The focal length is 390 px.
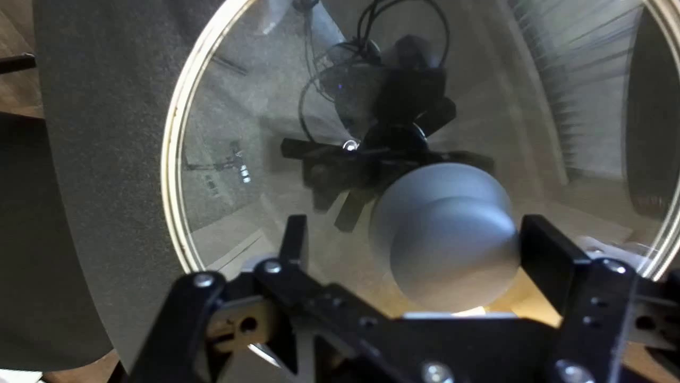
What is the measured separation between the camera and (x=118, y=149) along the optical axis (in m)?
0.204

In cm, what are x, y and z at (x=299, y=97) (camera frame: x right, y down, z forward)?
(-2.1, -4.7, 19.2)

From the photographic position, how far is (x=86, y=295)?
2.008 ft

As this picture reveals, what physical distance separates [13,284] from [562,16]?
29.71 inches

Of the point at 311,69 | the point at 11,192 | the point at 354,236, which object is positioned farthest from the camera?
the point at 11,192

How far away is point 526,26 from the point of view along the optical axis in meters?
0.180

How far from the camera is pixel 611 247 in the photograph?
0.227 m

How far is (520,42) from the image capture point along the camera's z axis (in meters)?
0.183

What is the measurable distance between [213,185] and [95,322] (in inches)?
22.94

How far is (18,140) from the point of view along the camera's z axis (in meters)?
0.509

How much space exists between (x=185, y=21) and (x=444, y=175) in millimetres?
137

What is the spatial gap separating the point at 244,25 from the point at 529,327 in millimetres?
164

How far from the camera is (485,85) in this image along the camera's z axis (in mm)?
191

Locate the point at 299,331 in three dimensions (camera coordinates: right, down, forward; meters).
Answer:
(-0.010, 0.034, 0.095)

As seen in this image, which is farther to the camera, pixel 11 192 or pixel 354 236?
pixel 11 192

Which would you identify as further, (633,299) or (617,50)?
(617,50)

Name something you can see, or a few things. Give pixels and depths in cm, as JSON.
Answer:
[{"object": "knob", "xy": [454, 255], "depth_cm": 15.3}]

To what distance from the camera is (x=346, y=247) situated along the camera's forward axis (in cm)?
22.8
